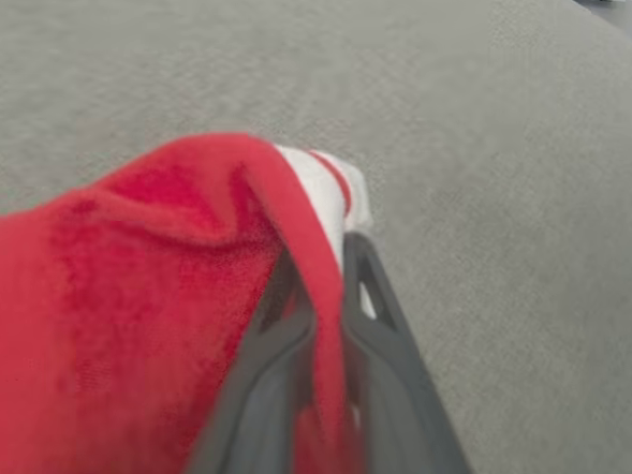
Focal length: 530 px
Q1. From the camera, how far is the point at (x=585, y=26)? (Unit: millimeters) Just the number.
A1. 389

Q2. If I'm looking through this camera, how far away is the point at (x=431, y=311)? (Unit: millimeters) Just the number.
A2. 216

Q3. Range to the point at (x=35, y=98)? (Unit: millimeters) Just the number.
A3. 231

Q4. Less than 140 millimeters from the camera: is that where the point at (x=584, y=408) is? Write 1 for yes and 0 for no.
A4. 0

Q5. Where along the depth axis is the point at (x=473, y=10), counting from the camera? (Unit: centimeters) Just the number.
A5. 36.3

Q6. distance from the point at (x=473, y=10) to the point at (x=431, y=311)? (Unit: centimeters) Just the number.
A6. 25.3

